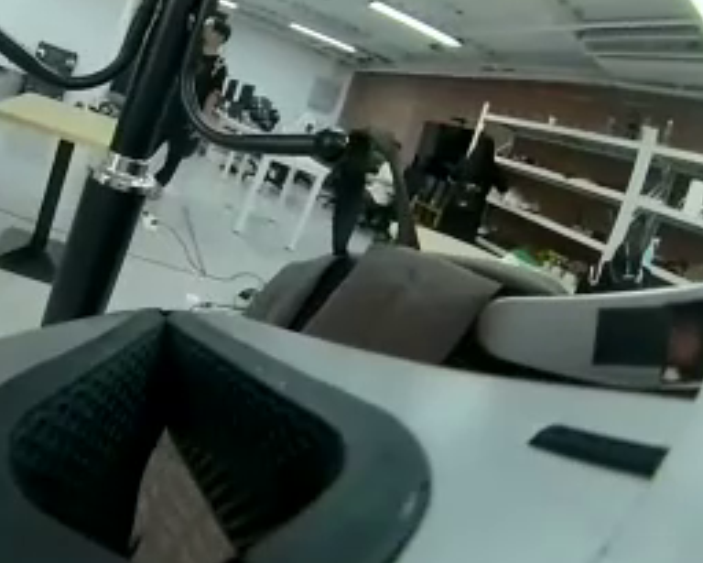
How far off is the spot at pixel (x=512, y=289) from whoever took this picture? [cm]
21.3 cm.

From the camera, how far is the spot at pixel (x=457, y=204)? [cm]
467.8 cm.

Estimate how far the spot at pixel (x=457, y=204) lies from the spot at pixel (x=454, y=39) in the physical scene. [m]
1.763 m.

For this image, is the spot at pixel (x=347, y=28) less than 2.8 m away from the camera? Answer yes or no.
No.

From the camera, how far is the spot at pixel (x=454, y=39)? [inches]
171.0 in.

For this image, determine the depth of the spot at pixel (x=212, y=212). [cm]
346.4 cm.

